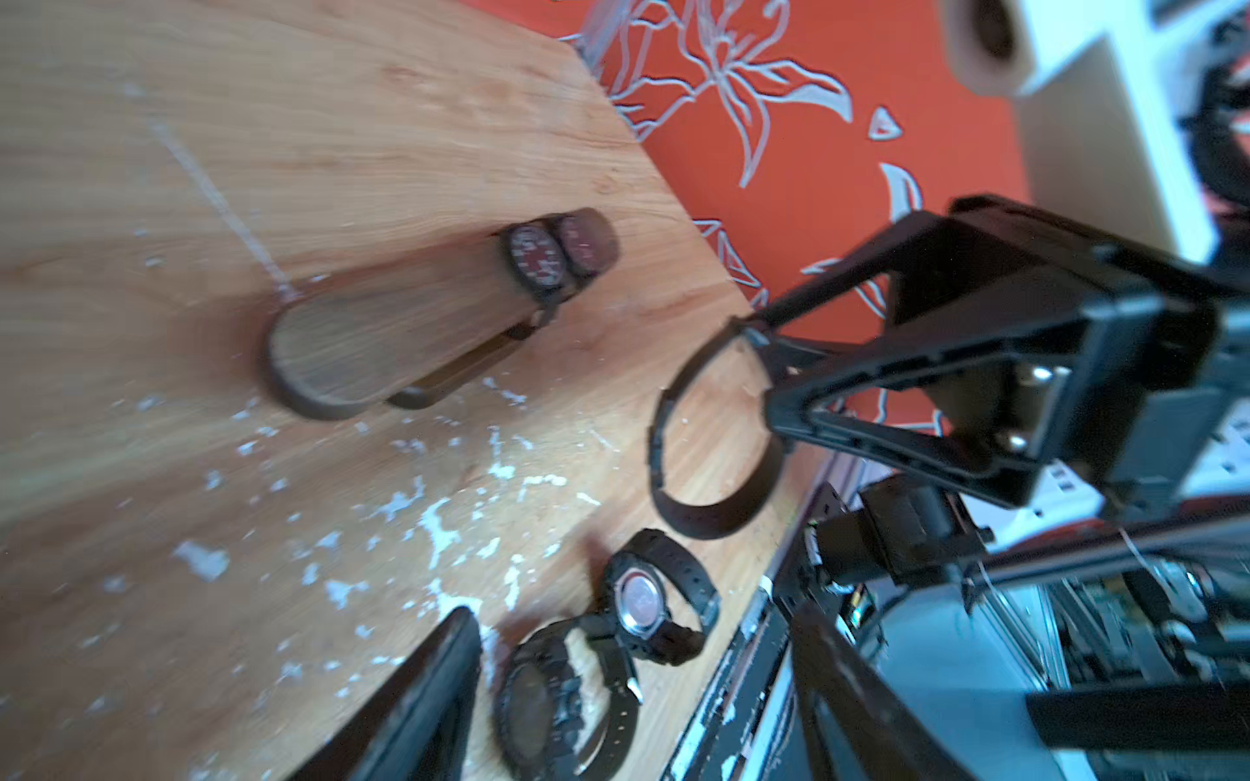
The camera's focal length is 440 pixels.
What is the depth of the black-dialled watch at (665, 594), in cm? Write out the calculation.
Physical size ≈ 6.8 cm
Edges: (620, 638), (699, 563)
Apparent size = sqrt((699 - 620)^2 + (638 - 563)^2) = 109 px
Depth = focal length * physical size / apparent size = 440 * 6.8 / 109 = 27.4 cm
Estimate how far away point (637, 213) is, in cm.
58.1
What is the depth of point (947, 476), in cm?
14.3
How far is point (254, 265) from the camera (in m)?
0.254
